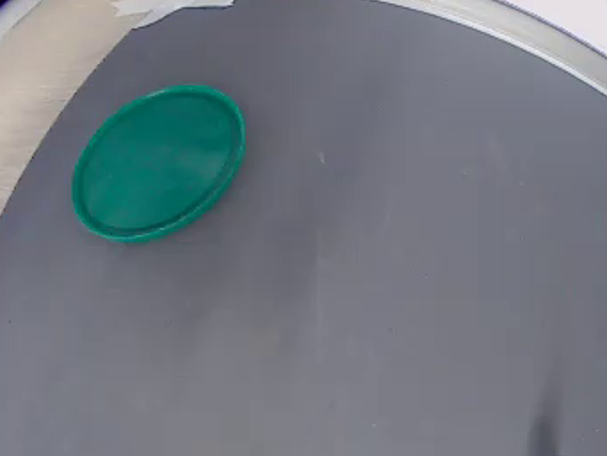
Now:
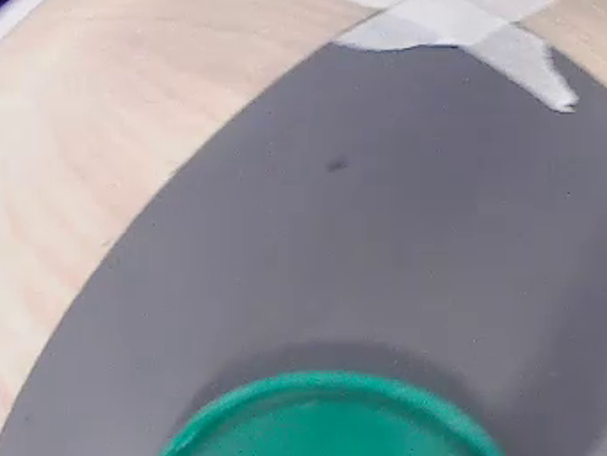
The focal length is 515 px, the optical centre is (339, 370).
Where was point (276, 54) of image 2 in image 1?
[110, 42]
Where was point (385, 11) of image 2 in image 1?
[153, 9]
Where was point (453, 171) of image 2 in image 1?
[182, 40]
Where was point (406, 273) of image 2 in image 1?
[168, 69]
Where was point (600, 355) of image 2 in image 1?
[256, 55]
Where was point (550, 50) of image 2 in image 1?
out of view
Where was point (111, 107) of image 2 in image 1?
[42, 89]
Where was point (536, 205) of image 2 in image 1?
[217, 34]
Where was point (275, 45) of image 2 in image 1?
[109, 40]
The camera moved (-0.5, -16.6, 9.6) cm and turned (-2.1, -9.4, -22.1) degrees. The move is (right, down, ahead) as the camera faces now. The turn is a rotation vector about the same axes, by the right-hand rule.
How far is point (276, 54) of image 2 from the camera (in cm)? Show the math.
In image 1: (110, 42)
Lens distortion: too large to triangulate
Depth by eye ≈ 11.6 cm
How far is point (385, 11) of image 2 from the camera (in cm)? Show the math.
In image 1: (153, 9)
Lens distortion: too large to triangulate
Depth by eye ≈ 11.5 cm
